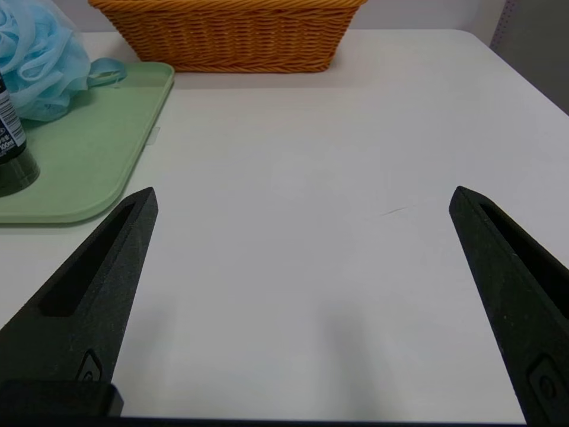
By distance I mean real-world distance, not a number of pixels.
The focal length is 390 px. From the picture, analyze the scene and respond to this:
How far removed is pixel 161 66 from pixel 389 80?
0.262 m

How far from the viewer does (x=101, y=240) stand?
0.091 metres

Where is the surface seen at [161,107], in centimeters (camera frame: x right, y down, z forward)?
(-12.4, -10.7, 38.4)

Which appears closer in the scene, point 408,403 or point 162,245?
point 408,403

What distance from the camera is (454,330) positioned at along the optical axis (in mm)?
206

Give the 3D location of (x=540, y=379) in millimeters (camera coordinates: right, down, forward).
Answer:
(50, 33, 77)

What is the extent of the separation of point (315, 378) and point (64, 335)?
143 millimetres

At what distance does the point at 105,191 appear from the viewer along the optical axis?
11.19 inches

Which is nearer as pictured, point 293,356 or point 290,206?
point 293,356

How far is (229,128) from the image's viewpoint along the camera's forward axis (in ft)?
1.166

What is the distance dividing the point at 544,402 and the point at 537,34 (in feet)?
2.615

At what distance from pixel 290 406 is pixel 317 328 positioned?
0.141 feet

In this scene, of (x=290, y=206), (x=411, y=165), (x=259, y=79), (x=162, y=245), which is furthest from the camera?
(x=259, y=79)

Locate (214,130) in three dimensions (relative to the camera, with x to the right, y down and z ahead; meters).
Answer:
(-0.065, -0.077, 0.353)

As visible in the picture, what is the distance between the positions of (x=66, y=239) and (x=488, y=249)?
0.246m

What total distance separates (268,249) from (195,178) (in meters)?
0.095

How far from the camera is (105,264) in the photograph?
0.084m

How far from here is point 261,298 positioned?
218 mm

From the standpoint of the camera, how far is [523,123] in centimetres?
37.3

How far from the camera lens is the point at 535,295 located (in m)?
0.079

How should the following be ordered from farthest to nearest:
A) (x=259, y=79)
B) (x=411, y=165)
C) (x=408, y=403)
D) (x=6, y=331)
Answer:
(x=259, y=79) > (x=411, y=165) > (x=408, y=403) > (x=6, y=331)

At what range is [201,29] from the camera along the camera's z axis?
15.82 inches
